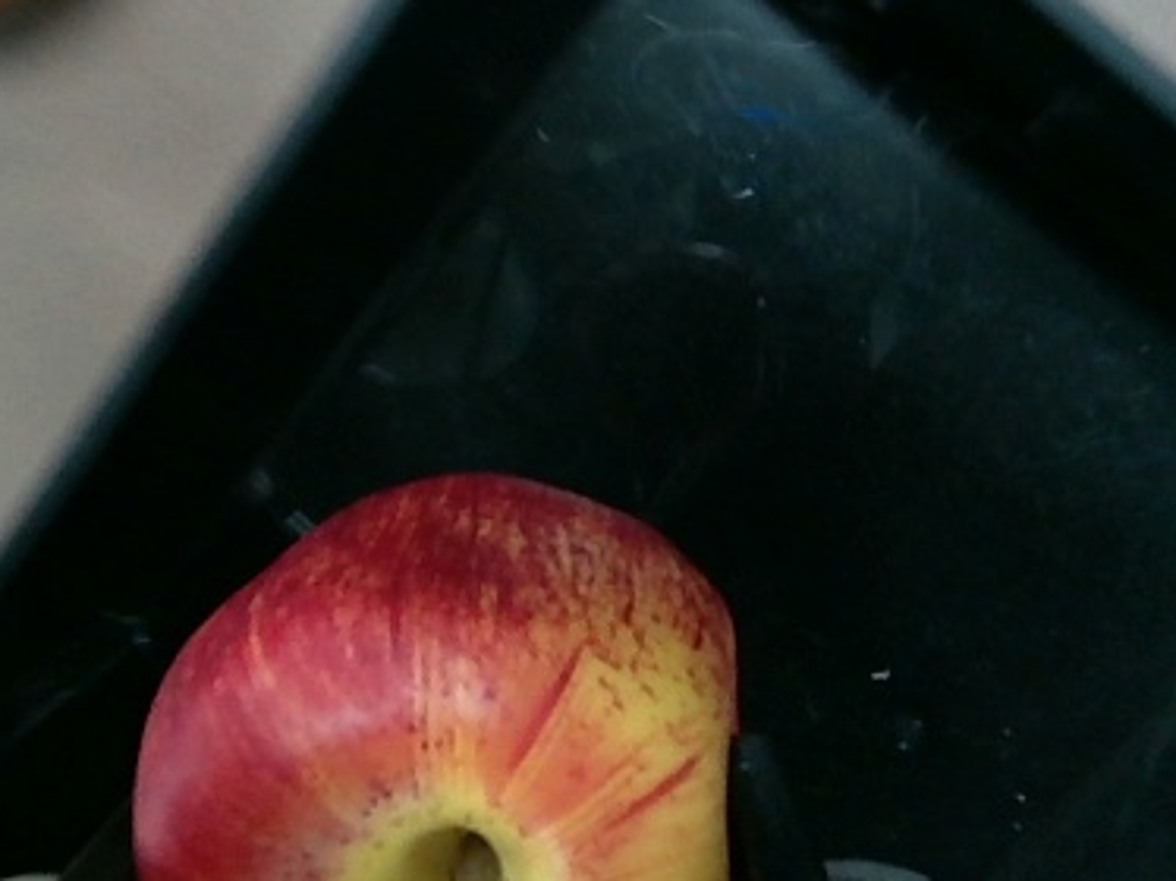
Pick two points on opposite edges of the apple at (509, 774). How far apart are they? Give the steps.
Actual size ≈ 6.1 cm
Endpoints: (139, 774), (724, 774)
Size in pixels = 724 - 139 = 585 px
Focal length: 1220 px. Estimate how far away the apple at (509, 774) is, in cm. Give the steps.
Distance = focal length · actual size / size in pixels = 1220 · 6.1 / 585 = 12.7 cm
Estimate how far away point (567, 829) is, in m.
0.118
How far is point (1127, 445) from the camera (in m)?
0.248
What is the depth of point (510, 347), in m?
0.267
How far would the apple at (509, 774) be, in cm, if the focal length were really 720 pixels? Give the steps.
Distance = focal length · actual size / size in pixels = 720 · 6.1 / 585 = 7.5 cm
